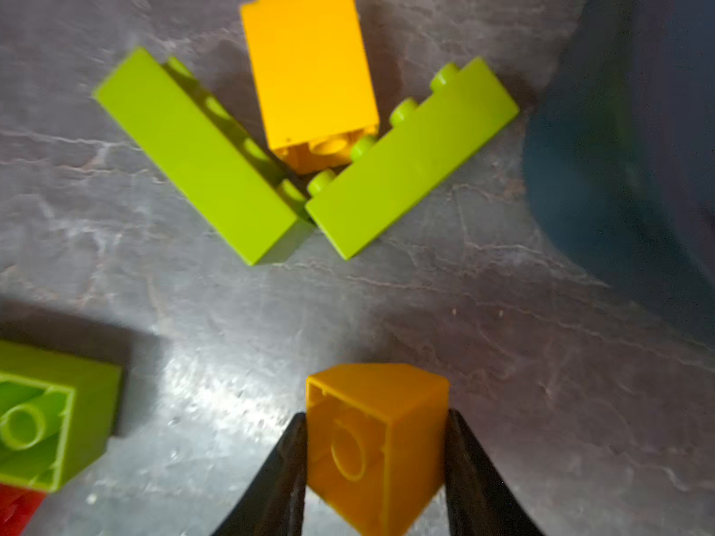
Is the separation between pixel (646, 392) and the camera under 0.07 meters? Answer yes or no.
No.
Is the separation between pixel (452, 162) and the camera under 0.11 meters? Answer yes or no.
Yes.
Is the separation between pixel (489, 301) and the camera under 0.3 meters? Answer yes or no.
Yes.
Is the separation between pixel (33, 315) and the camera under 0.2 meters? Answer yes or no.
Yes.
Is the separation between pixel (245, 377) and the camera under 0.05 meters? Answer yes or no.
No.
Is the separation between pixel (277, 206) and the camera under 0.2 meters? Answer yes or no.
Yes.
